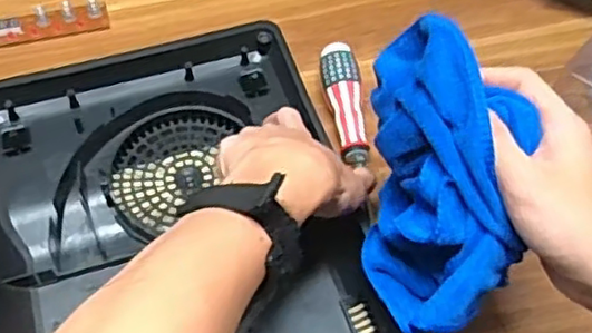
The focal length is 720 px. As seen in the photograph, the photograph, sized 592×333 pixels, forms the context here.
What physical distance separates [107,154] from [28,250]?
3.79 inches

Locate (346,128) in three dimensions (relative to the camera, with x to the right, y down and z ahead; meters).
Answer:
(0.043, -0.033, 0.617)

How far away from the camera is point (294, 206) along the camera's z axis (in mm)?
381

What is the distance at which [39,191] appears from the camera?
0.559m

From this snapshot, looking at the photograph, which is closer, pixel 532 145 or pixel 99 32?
pixel 532 145

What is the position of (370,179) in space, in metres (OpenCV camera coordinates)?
(0.052, 0.009, 0.509)

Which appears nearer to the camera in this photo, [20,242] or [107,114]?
[20,242]

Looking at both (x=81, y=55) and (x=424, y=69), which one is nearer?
(x=424, y=69)

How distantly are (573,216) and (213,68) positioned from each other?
13.46 inches

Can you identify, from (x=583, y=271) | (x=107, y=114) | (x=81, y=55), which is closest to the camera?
(x=583, y=271)

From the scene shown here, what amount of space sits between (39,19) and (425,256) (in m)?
0.448

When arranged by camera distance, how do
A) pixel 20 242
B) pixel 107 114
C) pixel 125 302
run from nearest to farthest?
pixel 125 302
pixel 20 242
pixel 107 114

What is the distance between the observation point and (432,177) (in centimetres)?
42.1

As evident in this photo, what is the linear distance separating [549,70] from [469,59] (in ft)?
0.932

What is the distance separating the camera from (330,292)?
1.725 ft

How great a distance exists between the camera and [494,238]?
0.421 m

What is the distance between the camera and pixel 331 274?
0.538 meters

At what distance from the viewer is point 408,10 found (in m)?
0.731

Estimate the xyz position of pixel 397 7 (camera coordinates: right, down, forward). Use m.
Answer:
(0.103, -0.162, 0.732)

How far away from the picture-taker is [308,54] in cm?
68.6

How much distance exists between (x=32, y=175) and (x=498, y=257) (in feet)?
1.178

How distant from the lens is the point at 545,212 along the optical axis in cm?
39.2

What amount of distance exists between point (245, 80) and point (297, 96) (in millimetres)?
47
